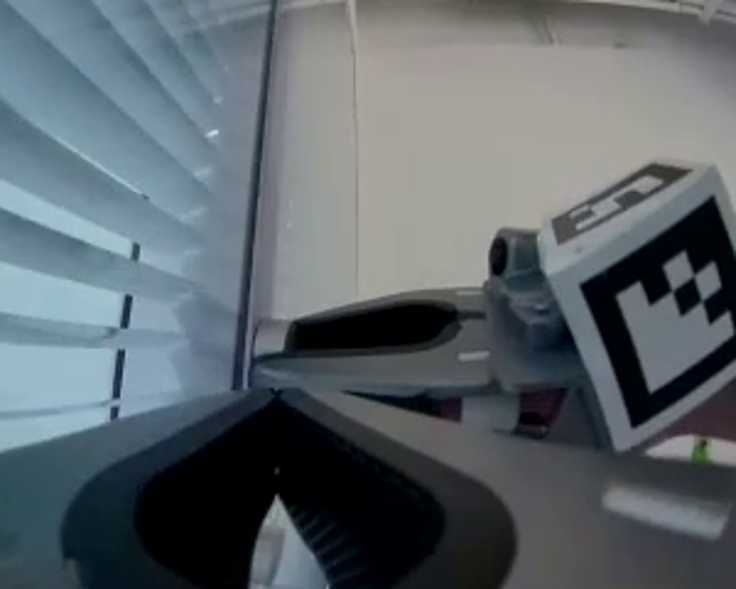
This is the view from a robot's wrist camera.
Query: Between the surface at (477,334) and the surface at (415,234), which is at greater depth?
a) the surface at (477,334)
b) the surface at (415,234)
Result: b
Query: Next, the distance between the surface at (533,143) and the surface at (533,8).
a) 0.4 m
b) 0.9 m
c) 0.2 m
Result: b
Query: Let me know whether the surface at (509,60) is farther from the camera than 0.8 m.
a) No
b) Yes
Result: b
Query: Kindly provide the distance between the surface at (469,67) and the surface at (467,192).
a) 0.6 m
b) 1.0 m
c) 1.7 m
Result: a
Query: Depth of the surface at (533,143) from the viewer?
a) 1.5 m
b) 0.9 m
Result: a
Query: What's the depth to the surface at (467,192)?
a) 2.5 m
b) 0.8 m
c) 1.4 m
d) 0.5 m
Result: c
